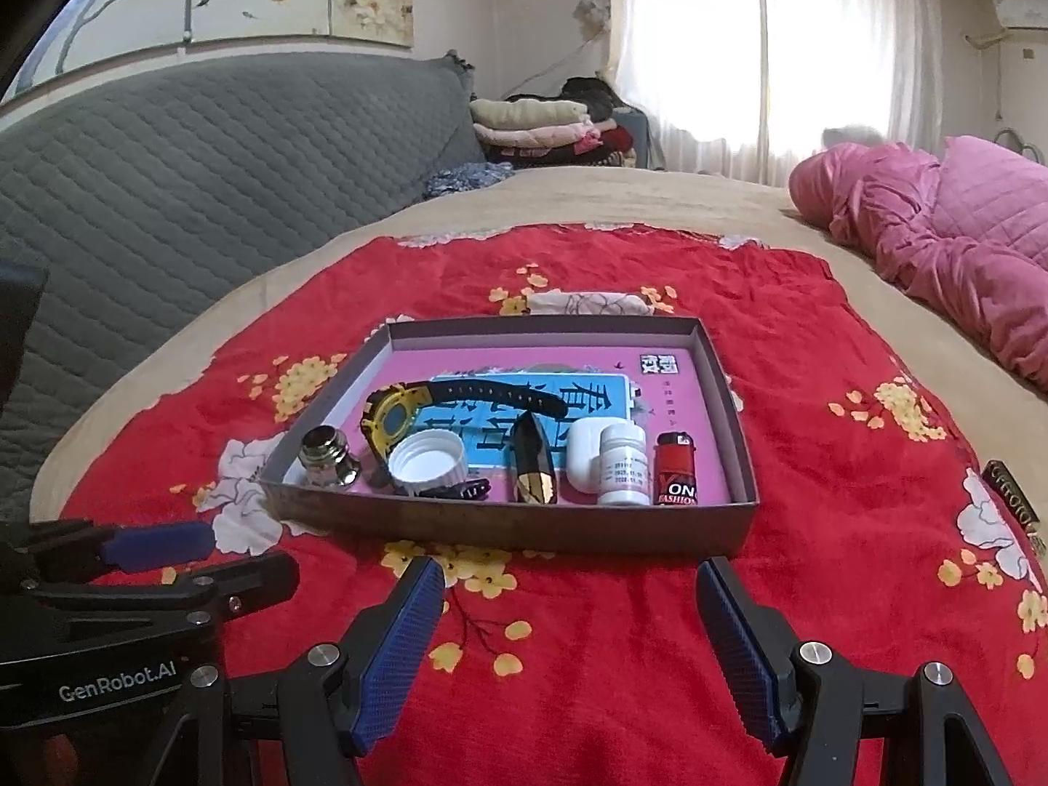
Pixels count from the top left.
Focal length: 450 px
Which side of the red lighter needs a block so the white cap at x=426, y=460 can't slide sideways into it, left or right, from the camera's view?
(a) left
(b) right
(a)
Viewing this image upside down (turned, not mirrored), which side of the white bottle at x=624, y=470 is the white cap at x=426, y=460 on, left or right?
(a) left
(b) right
(b)
